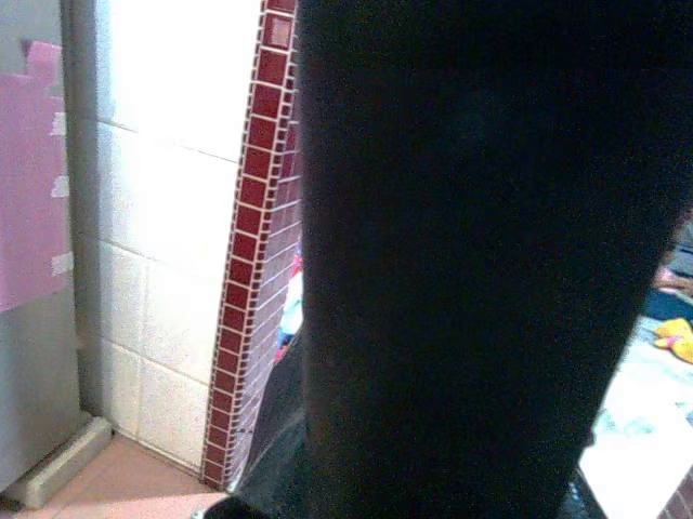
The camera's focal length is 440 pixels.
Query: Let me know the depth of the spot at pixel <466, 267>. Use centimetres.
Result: 7.1 centimetres
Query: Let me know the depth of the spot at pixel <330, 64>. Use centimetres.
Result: 7.2 centimetres
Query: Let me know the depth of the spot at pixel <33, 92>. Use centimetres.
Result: 60.2 centimetres
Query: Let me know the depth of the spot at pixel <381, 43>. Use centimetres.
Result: 6.9 centimetres
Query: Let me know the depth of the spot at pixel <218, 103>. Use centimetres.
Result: 66.6 centimetres
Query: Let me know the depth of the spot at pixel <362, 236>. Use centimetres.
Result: 7.3 centimetres
